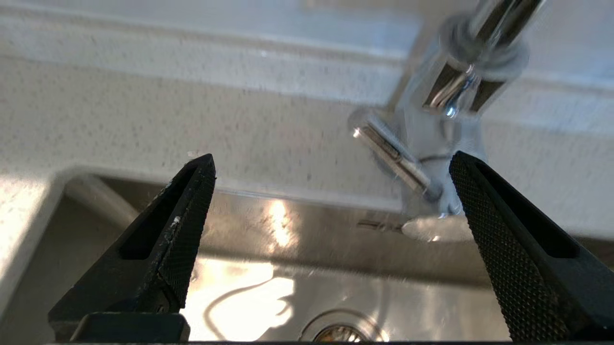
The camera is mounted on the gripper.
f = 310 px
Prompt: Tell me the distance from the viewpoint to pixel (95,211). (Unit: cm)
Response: Around 27.2 cm.

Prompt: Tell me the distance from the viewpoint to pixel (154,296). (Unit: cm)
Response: Around 7.1 cm.

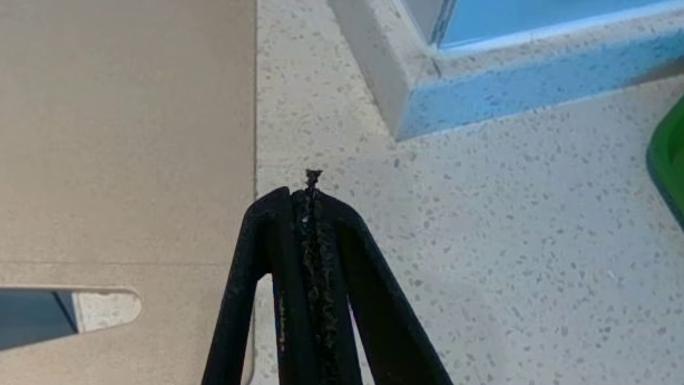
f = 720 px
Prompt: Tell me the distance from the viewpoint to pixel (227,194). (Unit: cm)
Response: Around 33.5 cm.

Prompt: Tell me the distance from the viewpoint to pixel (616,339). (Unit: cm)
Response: Around 32.2 cm.

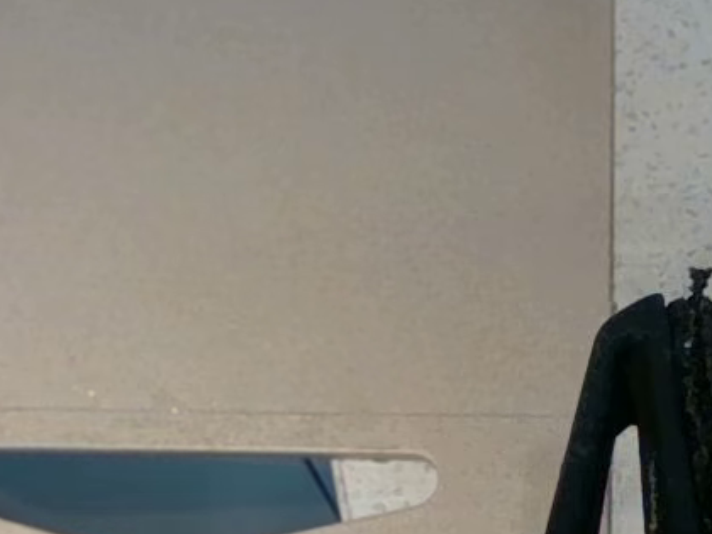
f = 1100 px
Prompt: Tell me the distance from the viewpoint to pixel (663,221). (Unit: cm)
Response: Around 34.5 cm.

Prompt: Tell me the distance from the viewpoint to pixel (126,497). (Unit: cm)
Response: Around 33.4 cm.

